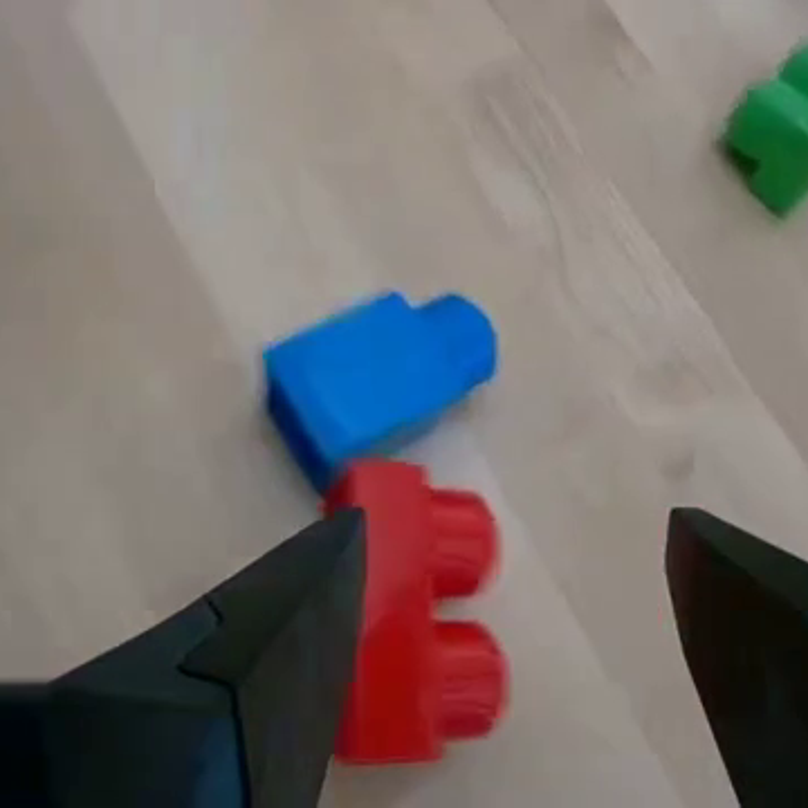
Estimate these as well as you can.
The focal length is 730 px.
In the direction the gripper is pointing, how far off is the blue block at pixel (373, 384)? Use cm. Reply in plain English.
The approach depth from the fingertips to the blue block at pixel (373, 384) is about 6.7 centimeters.
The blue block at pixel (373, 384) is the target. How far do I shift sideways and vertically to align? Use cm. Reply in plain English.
You point straight at the blue block at pixel (373, 384) after moving 2.9 centimeters to the left and 0.0 centimeters up.
